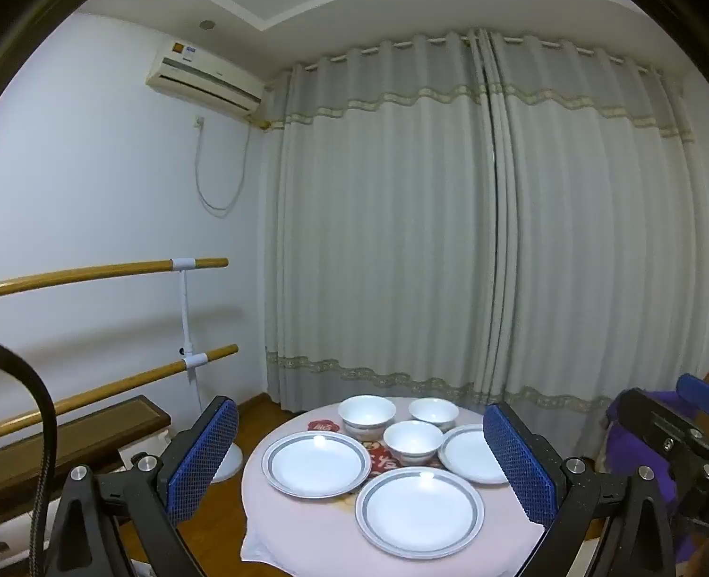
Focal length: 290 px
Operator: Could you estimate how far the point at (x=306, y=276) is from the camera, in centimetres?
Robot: 183.1 centimetres, roughly.
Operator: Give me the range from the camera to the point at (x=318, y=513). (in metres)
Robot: The point at (x=318, y=513) sits about 0.368 metres away.
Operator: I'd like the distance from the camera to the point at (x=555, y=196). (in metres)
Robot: It's roughly 1.118 metres from the lens.
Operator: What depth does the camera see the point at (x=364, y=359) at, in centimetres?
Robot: 169.8 centimetres or so.
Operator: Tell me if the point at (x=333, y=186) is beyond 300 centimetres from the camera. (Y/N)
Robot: N.
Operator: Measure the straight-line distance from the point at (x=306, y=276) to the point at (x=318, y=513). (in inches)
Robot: I get 60.6 inches.
